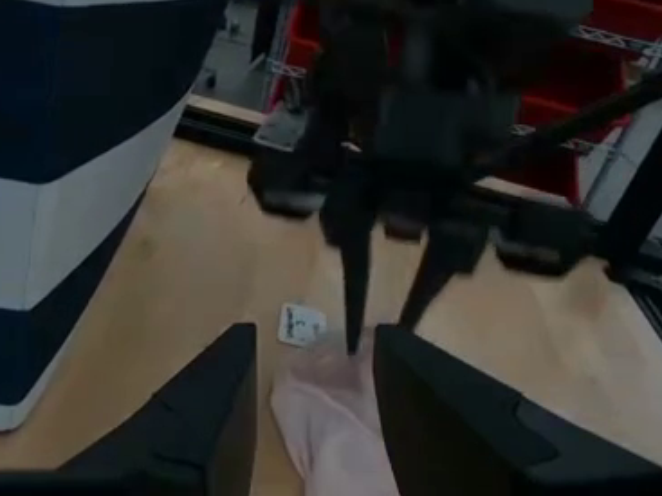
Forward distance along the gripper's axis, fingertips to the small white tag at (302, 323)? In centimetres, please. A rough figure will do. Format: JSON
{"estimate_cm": 30}
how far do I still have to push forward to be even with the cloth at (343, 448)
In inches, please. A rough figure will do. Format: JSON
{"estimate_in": 7}
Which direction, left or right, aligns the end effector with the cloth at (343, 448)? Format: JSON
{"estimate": "right"}
